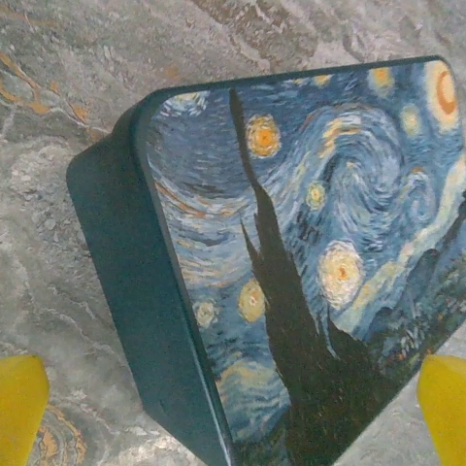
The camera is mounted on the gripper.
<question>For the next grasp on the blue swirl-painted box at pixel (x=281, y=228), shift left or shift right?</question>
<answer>right</answer>
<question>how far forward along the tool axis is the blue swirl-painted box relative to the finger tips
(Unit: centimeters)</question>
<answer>3.5 cm</answer>
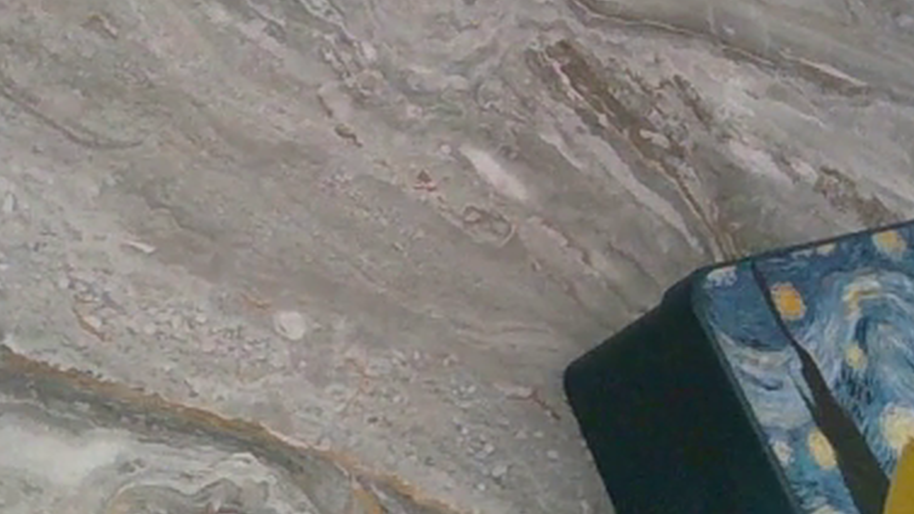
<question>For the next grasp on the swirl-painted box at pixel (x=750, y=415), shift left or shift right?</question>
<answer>right</answer>
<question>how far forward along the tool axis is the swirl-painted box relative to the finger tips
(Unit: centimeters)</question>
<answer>14.0 cm</answer>
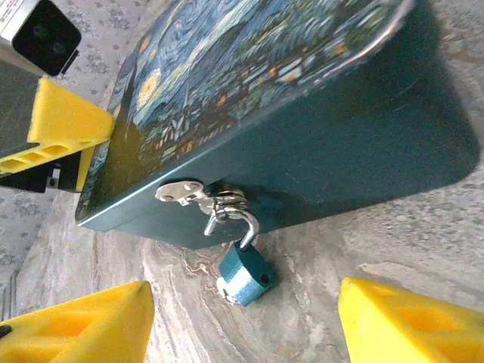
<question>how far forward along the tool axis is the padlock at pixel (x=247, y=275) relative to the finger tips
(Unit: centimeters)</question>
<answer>3.2 cm</answer>
